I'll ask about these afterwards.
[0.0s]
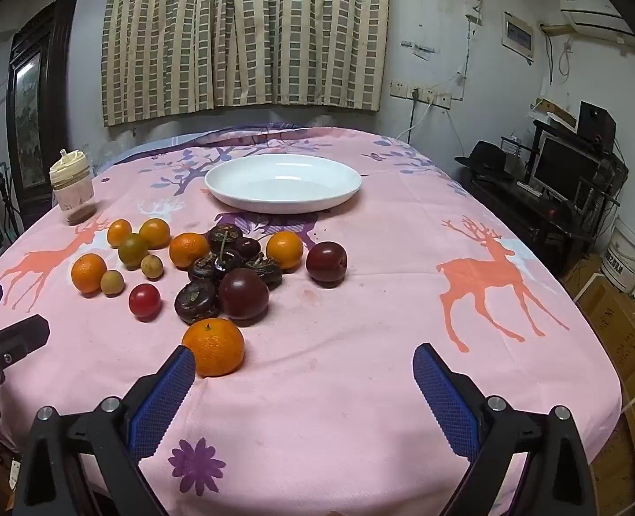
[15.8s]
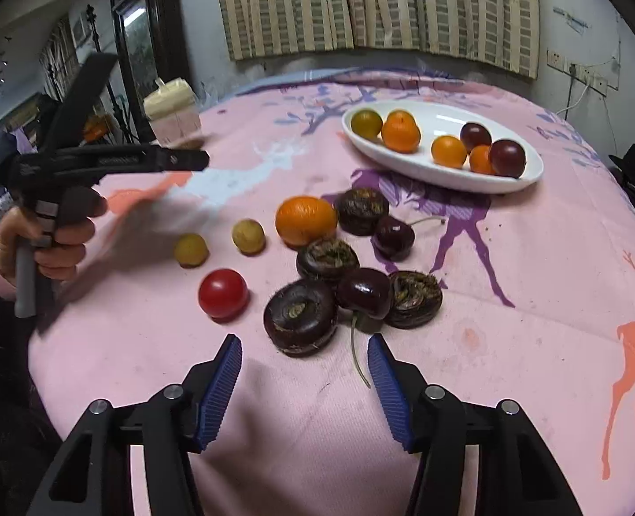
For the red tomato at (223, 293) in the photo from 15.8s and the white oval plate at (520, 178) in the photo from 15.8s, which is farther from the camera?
The white oval plate
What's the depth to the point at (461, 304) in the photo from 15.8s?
Roughly 15.0 centimetres
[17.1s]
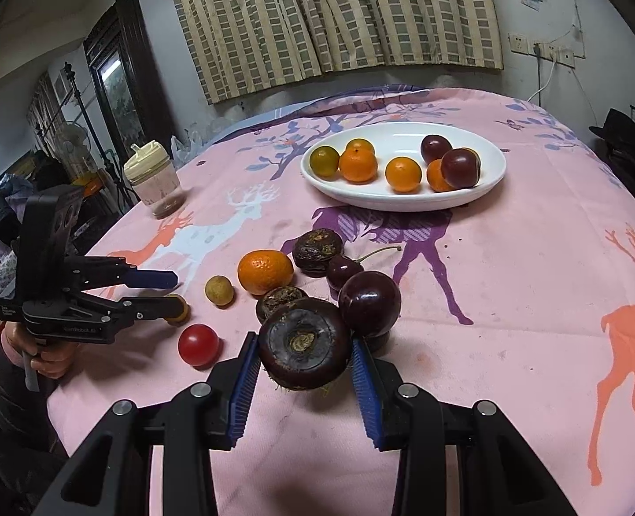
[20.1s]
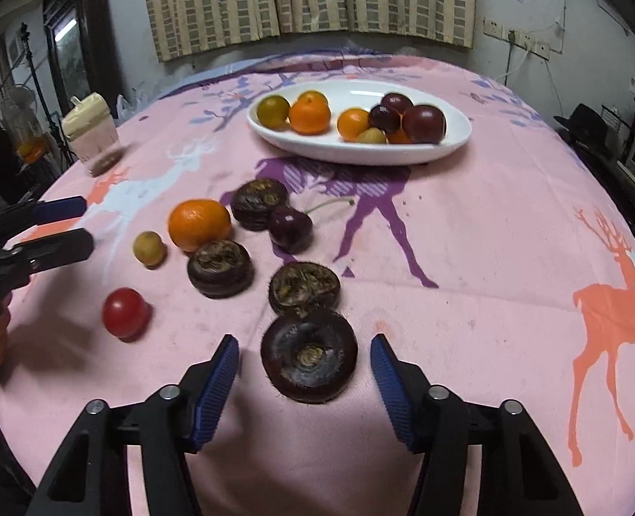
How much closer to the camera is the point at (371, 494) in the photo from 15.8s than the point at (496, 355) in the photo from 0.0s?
10.7 centimetres
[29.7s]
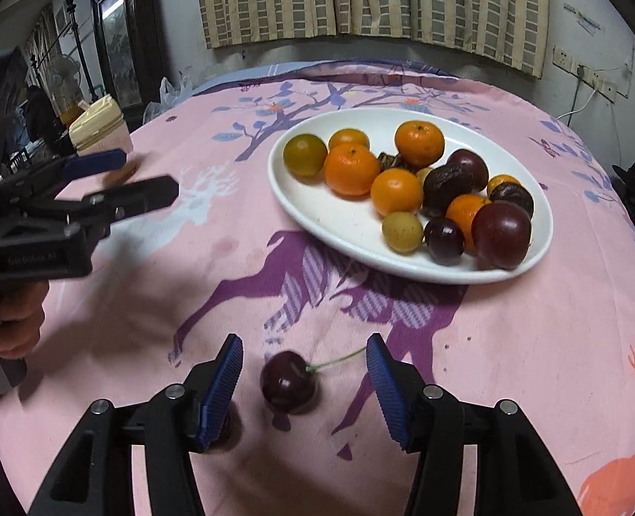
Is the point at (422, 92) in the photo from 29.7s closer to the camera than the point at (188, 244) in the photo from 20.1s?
No
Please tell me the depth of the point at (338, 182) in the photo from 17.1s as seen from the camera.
Roughly 31.7 centimetres
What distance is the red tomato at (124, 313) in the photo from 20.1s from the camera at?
Roughly 12.4 centimetres
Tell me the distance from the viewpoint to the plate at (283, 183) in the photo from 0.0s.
Roughly 46.4 centimetres
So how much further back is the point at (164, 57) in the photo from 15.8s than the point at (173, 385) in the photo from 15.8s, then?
Roughly 99.5 centimetres
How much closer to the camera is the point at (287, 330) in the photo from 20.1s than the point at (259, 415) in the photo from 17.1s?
2.9 centimetres
